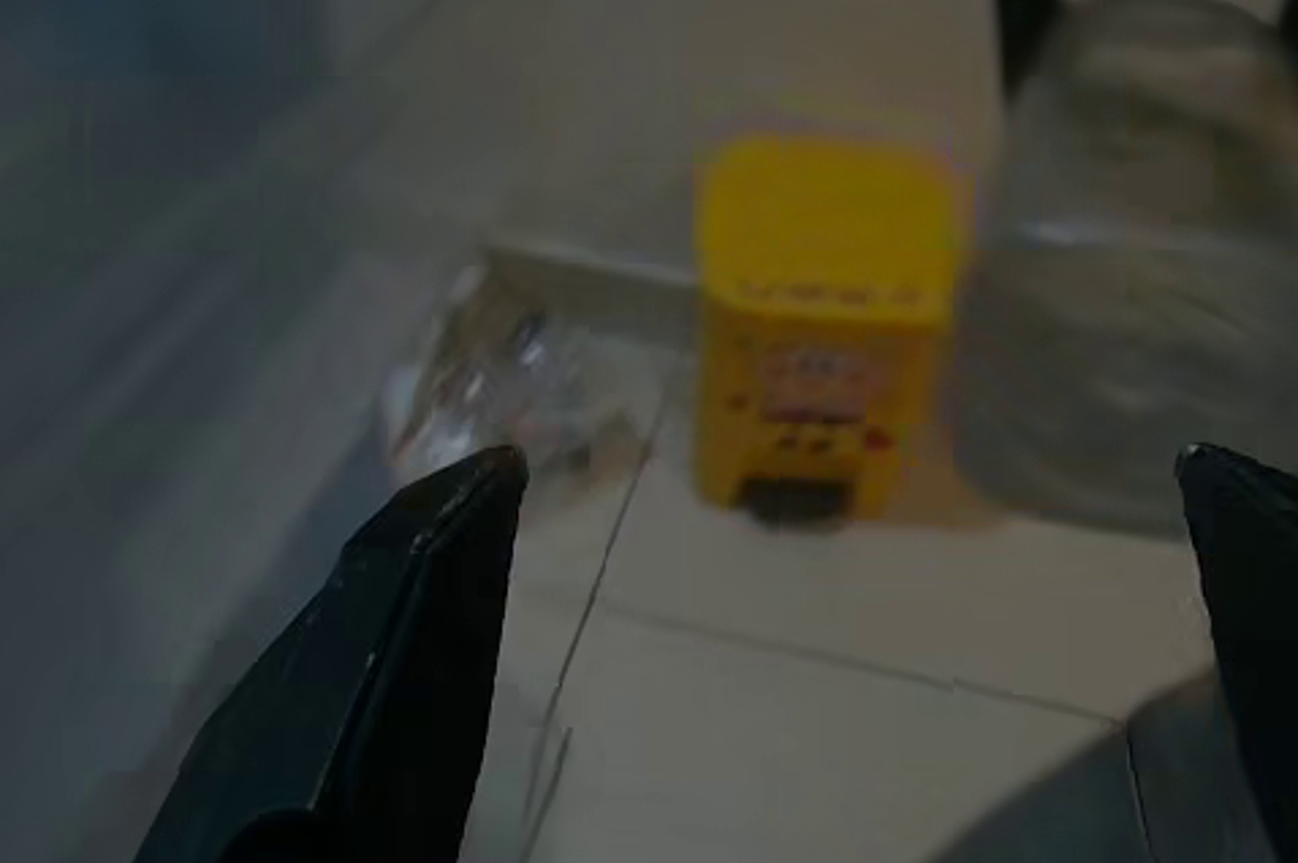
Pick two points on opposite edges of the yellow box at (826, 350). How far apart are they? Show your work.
Physical span ≈ 35.2 cm
Opposite edges: (823, 519), (831, 140)
Span in pixels = √((831 - 823)² + (519 - 140)²) = 379 px
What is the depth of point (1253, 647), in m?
0.10
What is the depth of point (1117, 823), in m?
0.27
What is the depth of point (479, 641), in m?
0.09
